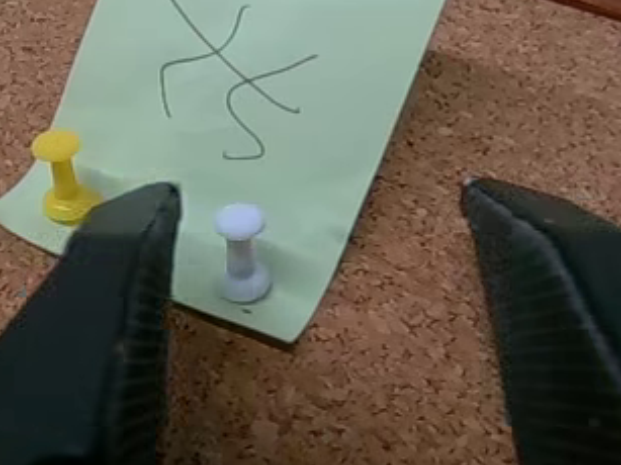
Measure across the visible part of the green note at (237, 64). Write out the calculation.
True size ≈ 5.0 cm
Edge pixels: (94, 9), (394, 125)
Size in pixels = √((394 − 94)² + (125 − 9)²) = 322 px
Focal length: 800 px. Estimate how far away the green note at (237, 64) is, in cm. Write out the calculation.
Distance = focal length × true size ÷ size in pixels = 800 × 5.0 ÷ 322 = 12.4 cm
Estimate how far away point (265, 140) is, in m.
0.12
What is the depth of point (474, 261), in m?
0.11
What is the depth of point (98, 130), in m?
0.12
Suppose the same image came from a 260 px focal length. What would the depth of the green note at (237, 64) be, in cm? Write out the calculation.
Distance = focal length × true size ÷ size in pixels = 260 × 5.0 ÷ 322 = 4.0 cm
